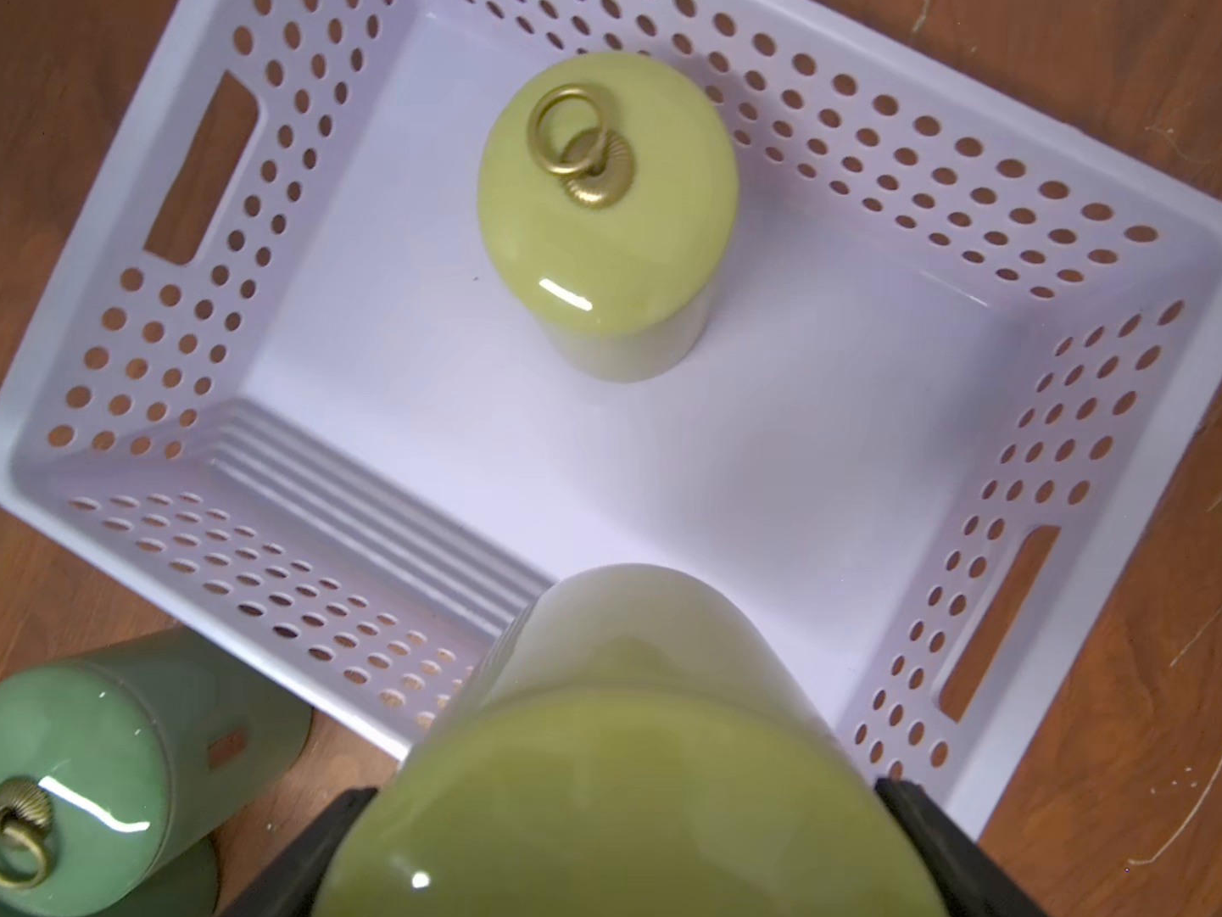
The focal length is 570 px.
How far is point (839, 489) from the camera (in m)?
0.246
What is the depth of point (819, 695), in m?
0.247
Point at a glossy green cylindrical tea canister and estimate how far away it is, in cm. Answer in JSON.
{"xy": [120, 745], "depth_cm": 18.4}
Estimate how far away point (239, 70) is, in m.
0.205
